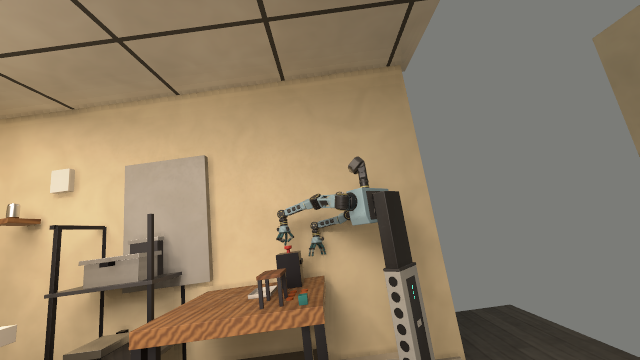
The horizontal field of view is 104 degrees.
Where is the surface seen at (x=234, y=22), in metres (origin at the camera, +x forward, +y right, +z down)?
(1.668, -0.570, -1.050)

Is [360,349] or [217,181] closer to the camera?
[360,349]

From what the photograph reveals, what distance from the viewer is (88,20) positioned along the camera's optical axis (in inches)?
59.71

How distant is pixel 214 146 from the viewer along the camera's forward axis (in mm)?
2257

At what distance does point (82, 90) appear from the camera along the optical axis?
6.973ft

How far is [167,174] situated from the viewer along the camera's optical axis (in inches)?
84.86

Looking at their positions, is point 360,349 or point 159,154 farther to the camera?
point 159,154

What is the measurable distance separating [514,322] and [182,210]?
133.58 inches

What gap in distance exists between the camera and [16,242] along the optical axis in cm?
213.6

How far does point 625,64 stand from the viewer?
90.41 inches

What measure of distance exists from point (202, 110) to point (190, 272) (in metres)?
1.425

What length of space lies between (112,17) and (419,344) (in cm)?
261.4

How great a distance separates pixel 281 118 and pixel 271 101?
0.197 m

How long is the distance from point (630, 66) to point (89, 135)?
195.88 inches

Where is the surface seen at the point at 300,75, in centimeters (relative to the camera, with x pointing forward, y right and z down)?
(232.4, -18.1, -97.0)

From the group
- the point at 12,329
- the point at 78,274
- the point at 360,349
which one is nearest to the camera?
the point at 12,329

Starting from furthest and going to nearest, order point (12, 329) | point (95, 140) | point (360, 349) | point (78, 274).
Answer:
point (95, 140)
point (78, 274)
point (360, 349)
point (12, 329)

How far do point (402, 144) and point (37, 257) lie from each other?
3.257 meters

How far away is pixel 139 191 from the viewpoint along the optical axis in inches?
83.97

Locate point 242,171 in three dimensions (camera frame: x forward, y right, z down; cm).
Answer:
(220.5, -68.3, -7.5)

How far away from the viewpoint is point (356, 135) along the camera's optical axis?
2242 millimetres

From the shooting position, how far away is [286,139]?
7.389 feet
